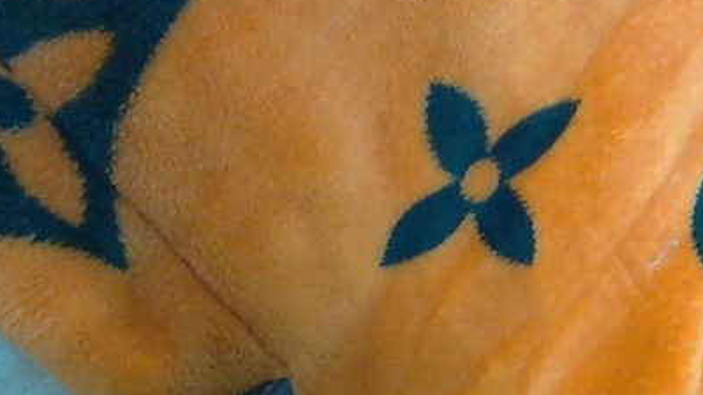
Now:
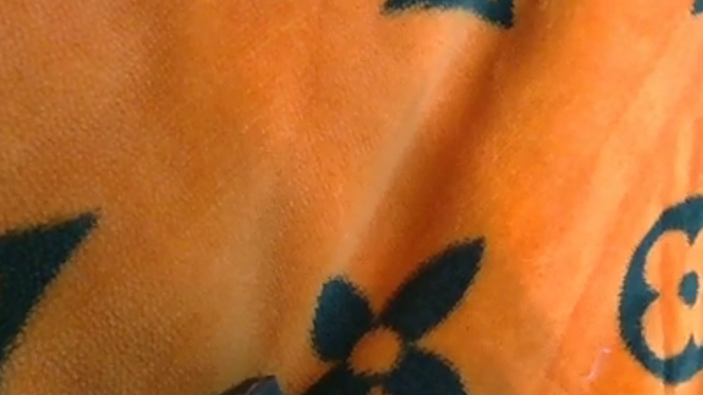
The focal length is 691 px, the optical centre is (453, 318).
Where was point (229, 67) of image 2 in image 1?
out of view
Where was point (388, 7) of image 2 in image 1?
out of view
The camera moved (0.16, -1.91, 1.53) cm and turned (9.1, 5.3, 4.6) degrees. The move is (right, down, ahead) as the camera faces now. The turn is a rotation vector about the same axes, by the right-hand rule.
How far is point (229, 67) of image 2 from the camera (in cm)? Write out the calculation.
In image 1: out of view, so can't triangulate
Depth ≈ 11.3 cm
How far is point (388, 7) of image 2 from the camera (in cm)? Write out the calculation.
In image 1: out of view, so can't triangulate
Depth ≈ 13.0 cm
